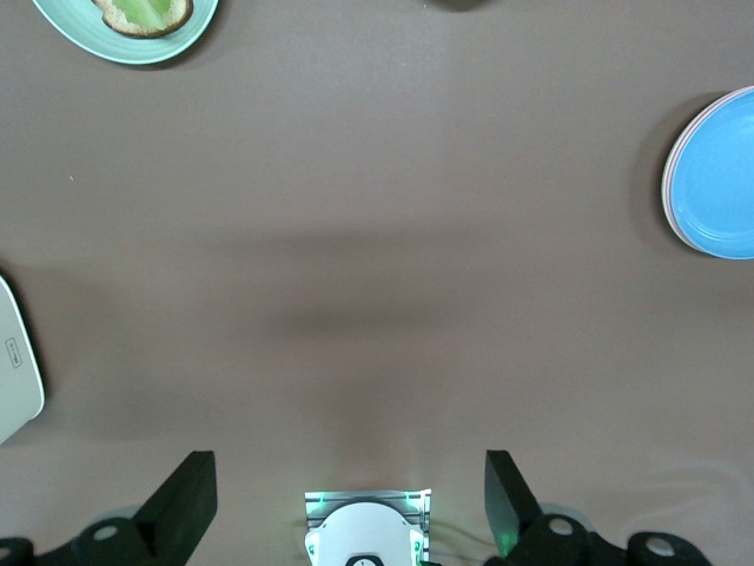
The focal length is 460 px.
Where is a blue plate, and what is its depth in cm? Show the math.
Pixel: (721, 189)
Endpoints: (706, 106), (706, 254)
Apparent size = 254 - 106 = 148 px
True size ≈ 18.0 cm
Depth = focal length · true size / apparent size = 460 · 18.0 / 148 = 55.9 cm
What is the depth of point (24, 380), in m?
0.576
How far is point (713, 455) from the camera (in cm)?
70.9
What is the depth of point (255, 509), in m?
0.705
